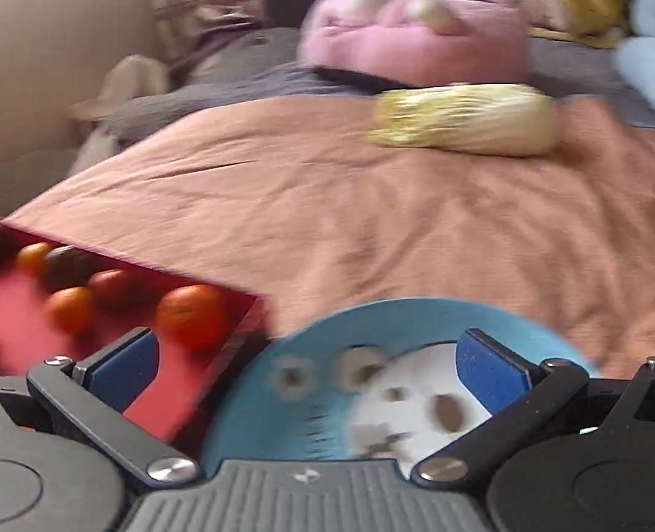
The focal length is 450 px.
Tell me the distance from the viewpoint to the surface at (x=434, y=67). 52.9 centimeters.
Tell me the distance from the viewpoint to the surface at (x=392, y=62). 56.0 centimeters.
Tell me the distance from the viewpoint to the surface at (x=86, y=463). 5.4 centimeters.
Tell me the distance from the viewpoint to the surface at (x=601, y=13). 87.5 centimeters.
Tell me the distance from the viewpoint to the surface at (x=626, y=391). 7.3 centimeters.
